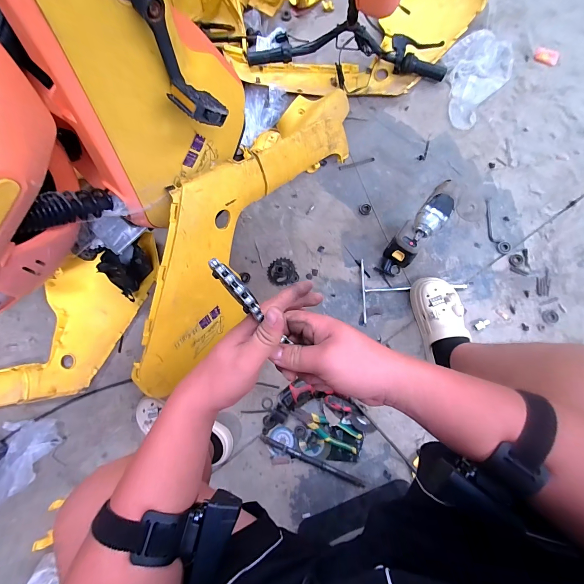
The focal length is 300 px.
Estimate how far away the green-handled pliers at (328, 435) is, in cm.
79.0
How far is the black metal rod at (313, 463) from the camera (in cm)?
78.2
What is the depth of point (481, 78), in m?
0.925
